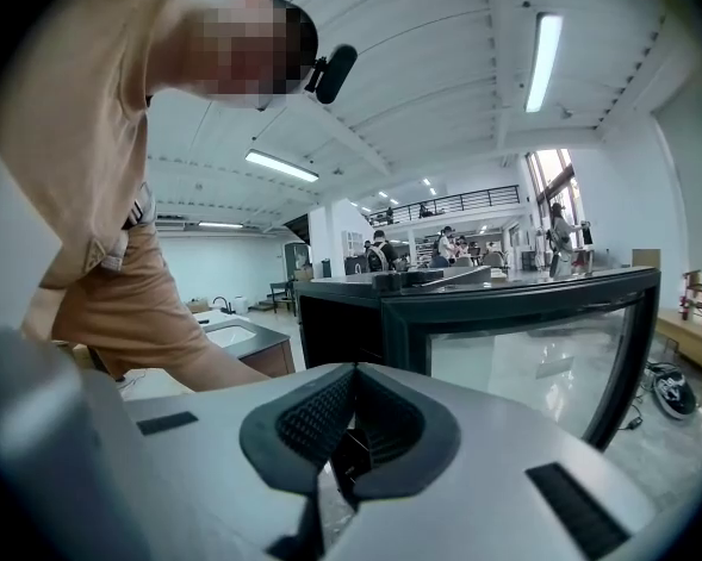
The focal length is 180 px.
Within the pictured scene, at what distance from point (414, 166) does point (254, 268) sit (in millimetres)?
5060

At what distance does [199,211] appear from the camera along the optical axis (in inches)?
136.24

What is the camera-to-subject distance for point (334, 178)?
339.8cm

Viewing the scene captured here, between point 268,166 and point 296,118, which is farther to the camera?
point 268,166

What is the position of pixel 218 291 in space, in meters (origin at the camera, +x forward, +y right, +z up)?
(4.676, -3.890, -0.333)

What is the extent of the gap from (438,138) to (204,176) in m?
3.83

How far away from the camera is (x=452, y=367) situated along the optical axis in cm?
14.7

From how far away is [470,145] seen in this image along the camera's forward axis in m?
2.18

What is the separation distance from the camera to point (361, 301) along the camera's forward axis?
0.24 metres

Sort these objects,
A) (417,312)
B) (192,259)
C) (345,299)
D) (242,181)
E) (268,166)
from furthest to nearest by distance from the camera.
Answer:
1. (192,259)
2. (242,181)
3. (268,166)
4. (345,299)
5. (417,312)

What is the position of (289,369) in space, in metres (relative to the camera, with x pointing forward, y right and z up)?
(0.941, -0.351, -0.505)

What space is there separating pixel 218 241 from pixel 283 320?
313.0 centimetres

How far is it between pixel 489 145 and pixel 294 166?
307.3 centimetres

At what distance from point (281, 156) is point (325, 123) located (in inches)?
44.27

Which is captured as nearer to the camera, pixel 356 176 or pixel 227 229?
pixel 356 176

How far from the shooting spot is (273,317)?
4.47 metres

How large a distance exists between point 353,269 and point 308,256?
6.972 ft

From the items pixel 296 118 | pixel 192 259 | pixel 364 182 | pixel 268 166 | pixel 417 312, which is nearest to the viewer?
pixel 417 312

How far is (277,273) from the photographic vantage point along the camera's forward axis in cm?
554.6

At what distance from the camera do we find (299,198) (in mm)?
3839

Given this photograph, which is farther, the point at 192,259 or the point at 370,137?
the point at 192,259

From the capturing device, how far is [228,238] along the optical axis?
4759 millimetres

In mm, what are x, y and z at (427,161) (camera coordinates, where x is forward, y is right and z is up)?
(2636, 1316, 2076)
